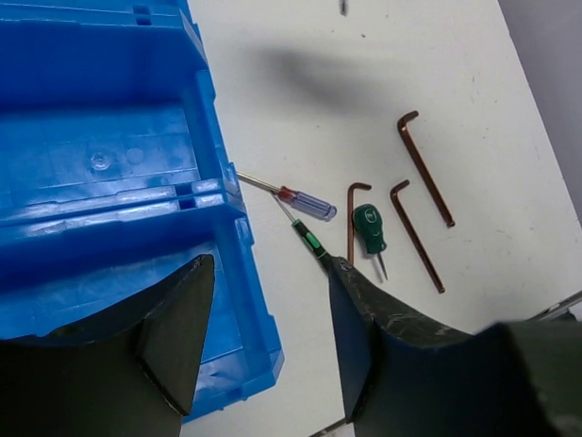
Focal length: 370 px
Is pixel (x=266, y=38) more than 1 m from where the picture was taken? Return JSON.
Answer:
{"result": false}
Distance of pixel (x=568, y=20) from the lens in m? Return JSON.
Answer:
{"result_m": 0.708}
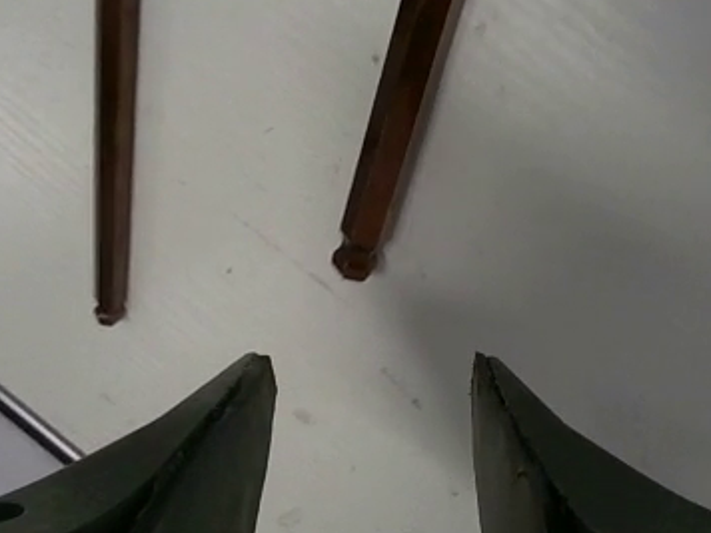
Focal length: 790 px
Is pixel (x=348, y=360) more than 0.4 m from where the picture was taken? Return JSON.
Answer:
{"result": false}
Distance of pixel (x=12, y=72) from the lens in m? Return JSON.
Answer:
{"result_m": 0.222}
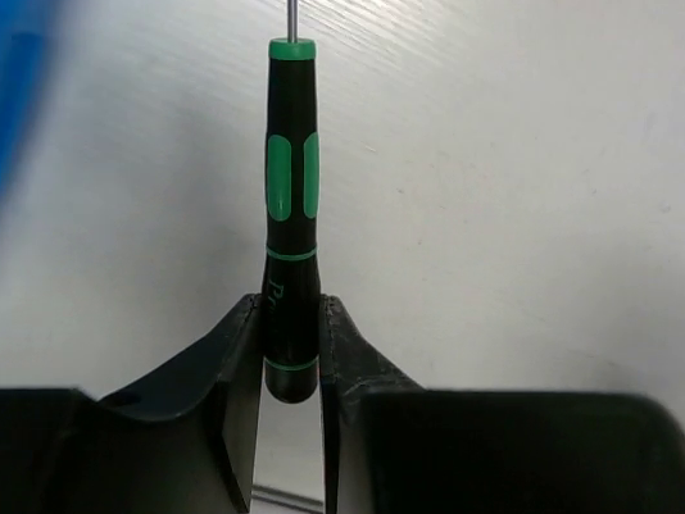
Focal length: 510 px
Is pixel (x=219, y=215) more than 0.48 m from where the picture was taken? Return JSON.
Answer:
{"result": false}
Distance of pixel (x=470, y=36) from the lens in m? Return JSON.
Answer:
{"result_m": 0.227}
